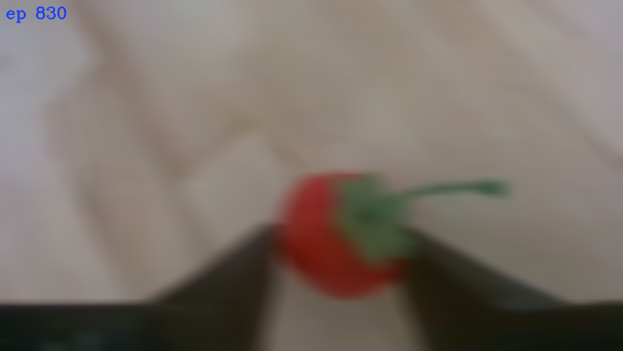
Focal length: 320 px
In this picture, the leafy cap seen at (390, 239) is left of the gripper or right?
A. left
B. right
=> B. right
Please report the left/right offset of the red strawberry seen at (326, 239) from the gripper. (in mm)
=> left: 6mm
